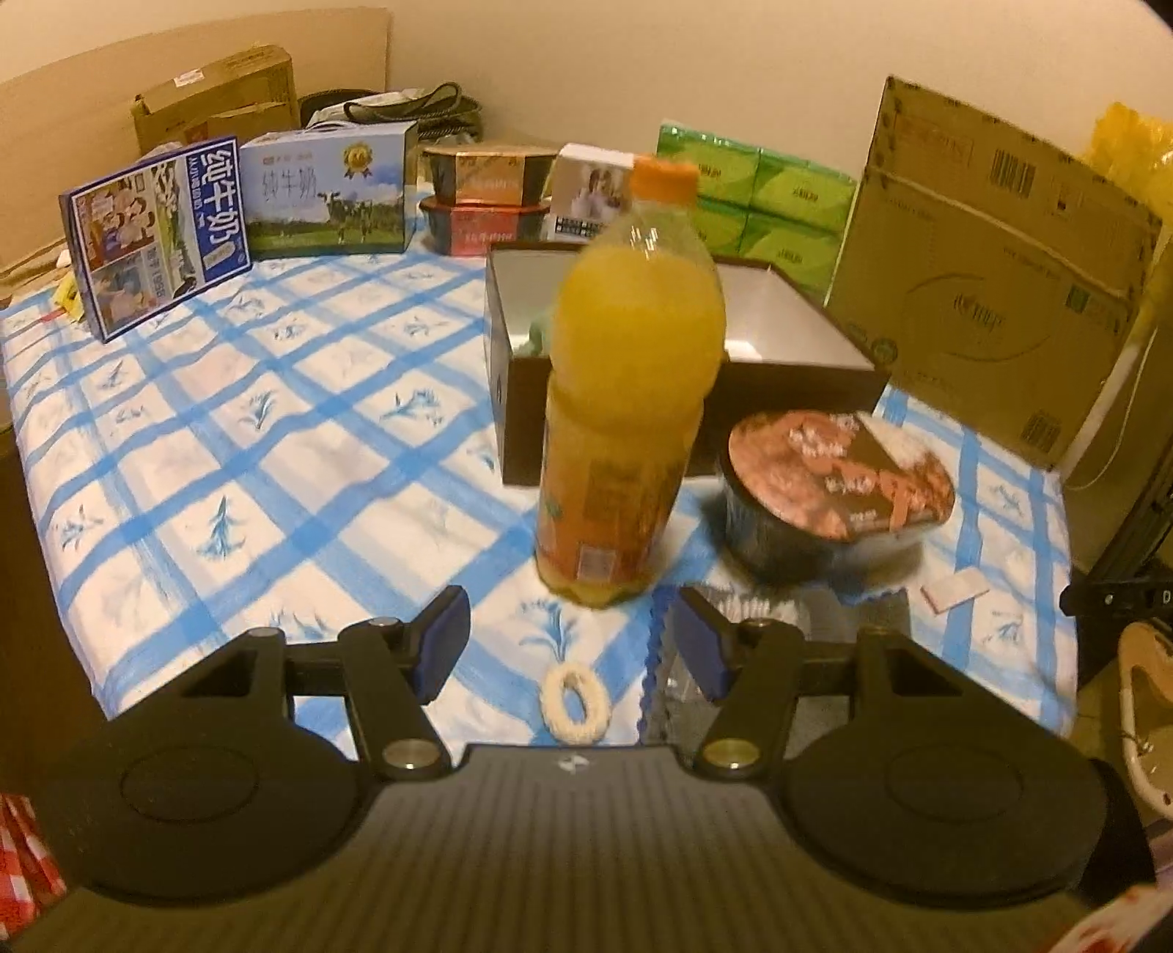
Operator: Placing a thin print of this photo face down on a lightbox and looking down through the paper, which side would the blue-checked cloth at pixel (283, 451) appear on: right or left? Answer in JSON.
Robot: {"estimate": "right"}
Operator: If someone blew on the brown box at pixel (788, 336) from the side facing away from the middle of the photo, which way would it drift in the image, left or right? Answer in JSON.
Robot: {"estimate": "left"}
